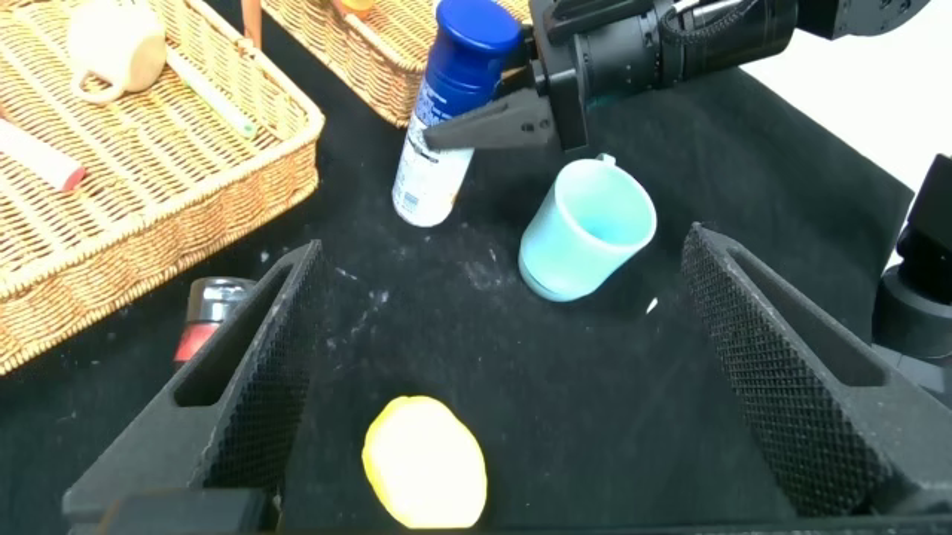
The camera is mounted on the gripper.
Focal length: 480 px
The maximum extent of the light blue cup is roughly 11.2 centimetres.
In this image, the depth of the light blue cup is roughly 36.0 centimetres.
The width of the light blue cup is 7.2 centimetres.
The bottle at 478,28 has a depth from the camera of 26.4 centimetres.
